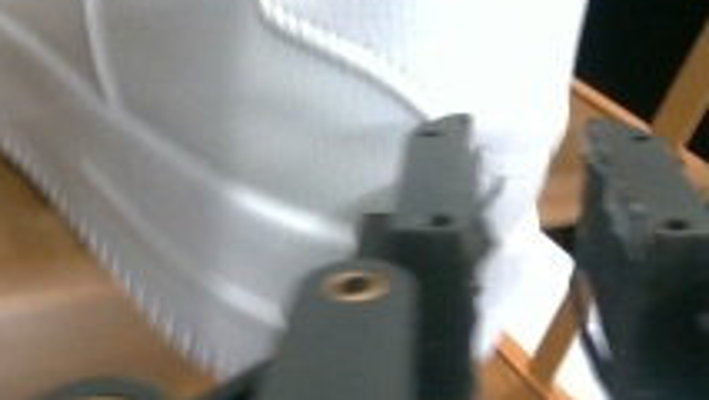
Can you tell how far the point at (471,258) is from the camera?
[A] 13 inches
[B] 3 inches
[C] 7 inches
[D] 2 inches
[B]
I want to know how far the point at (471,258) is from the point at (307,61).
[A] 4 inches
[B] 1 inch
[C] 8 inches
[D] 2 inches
[D]
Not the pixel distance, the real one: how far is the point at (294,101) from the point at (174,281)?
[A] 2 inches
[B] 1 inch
[A]
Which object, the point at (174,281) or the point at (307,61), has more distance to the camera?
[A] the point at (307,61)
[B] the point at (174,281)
[B]
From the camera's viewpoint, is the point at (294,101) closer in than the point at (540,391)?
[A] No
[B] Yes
[B]
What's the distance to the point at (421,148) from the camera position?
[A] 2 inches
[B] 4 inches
[B]
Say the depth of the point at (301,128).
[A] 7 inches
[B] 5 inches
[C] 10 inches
[B]
